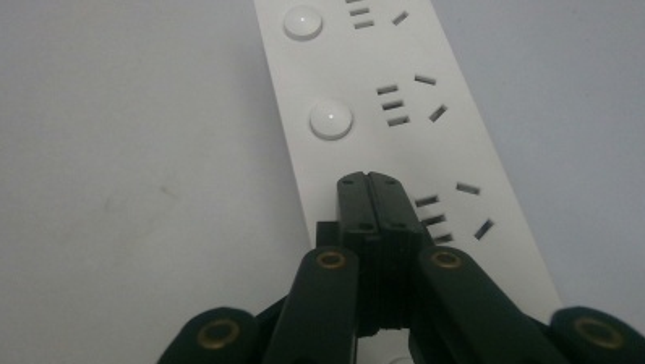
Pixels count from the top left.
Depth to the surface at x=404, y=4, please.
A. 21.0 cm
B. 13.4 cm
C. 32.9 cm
B. 13.4 cm
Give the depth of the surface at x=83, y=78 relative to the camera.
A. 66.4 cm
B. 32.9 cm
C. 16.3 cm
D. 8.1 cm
C. 16.3 cm
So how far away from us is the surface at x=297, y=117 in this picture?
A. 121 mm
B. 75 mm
A. 121 mm
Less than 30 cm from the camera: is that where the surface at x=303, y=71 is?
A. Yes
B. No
A. Yes
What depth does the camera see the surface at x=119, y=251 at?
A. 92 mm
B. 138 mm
B. 138 mm
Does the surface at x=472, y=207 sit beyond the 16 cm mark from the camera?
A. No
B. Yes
A. No
